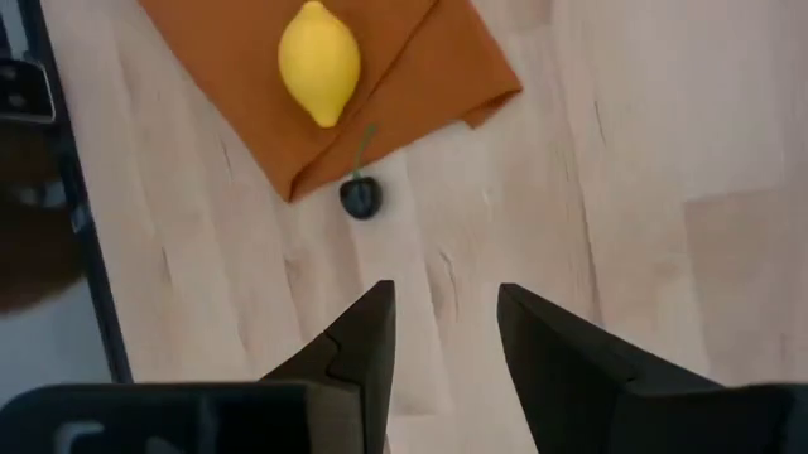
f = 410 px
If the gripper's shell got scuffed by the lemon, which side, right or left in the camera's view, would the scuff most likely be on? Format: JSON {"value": "left"}
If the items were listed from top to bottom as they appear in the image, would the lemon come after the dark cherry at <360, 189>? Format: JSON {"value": "no"}
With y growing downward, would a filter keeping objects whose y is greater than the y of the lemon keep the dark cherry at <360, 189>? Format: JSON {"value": "yes"}
